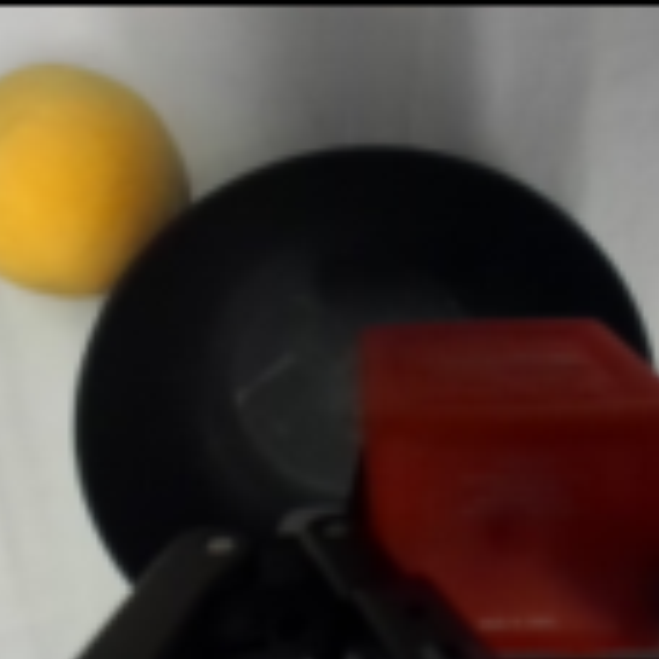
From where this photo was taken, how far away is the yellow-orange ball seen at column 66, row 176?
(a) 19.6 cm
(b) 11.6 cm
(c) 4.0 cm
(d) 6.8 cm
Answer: (a)
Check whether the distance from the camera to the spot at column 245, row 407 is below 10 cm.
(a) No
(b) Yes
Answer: (a)
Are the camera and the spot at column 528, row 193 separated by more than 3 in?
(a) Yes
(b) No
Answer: (a)
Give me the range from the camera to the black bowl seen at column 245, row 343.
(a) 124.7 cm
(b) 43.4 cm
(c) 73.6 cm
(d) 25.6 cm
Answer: (d)
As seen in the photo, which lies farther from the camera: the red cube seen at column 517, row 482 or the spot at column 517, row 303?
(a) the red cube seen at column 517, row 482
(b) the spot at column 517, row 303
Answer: (b)
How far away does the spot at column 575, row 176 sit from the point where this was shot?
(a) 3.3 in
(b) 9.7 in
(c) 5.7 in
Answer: (b)
